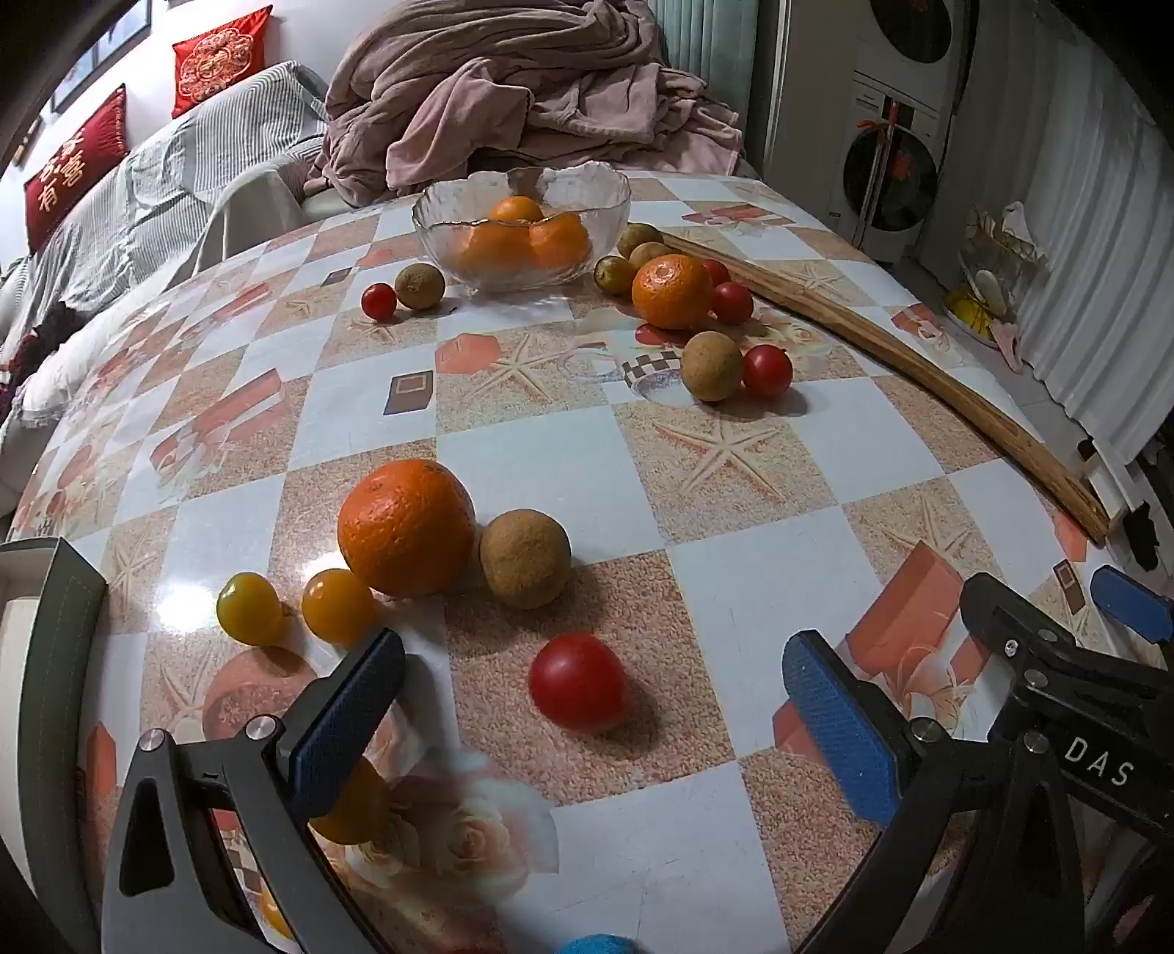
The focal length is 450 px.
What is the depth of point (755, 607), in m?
0.119
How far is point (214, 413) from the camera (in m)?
0.174
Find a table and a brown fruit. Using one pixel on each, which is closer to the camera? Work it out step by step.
Table: pixel (514, 456), depth ≈ 15.2 cm
Brown fruit: pixel (525, 558), depth ≈ 10.7 cm
Depths: 10.7 < 15.2
Closer to the camera: brown fruit
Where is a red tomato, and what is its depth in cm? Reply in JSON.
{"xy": [578, 681], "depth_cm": 9.1}
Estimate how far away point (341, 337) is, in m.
0.204
